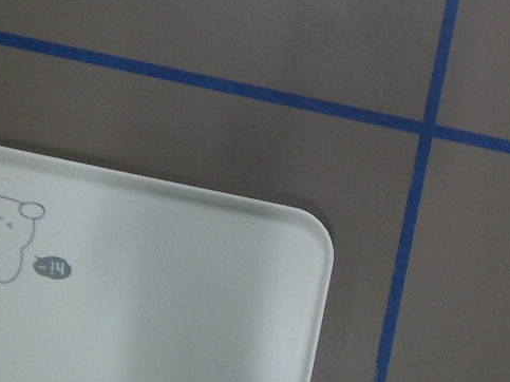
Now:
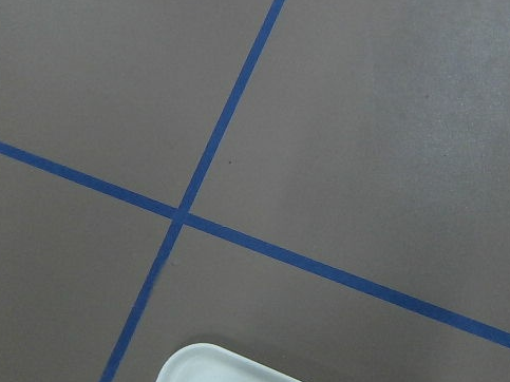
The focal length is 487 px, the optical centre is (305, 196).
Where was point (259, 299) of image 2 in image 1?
[15, 93]
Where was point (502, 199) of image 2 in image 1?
out of view
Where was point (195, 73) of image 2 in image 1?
out of view
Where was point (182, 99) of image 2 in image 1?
out of view
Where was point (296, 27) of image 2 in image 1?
out of view
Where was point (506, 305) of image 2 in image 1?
[258, 62]
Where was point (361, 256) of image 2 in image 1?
[114, 36]
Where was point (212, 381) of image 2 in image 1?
out of view
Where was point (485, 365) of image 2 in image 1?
[242, 120]
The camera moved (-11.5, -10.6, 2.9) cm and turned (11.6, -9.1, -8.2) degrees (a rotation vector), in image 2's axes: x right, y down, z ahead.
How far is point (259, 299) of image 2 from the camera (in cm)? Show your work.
Match in image 1: (15, 93)
Lens distortion: small
With the camera's turn undone = (15, 93) rotated by (-11.6, 9.1, 8.2) degrees = (126, 166)
Disparity in x = 126 - 259 = -133 px
Pixels from centre = 126 - 305 = -179 px
Depth = (focal length * move right - pixels from centre * move ahead) / disparity = (487 * (-11.5) - (-179) * 2.9) / (-133) = (-5600.5 - (-519.1)) / (-133) = -5081.4 / (-133) = 38.2 cm
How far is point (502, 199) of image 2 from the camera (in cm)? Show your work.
Match in image 1: out of view, so can't triangulate
Depth ~ 37.9 cm
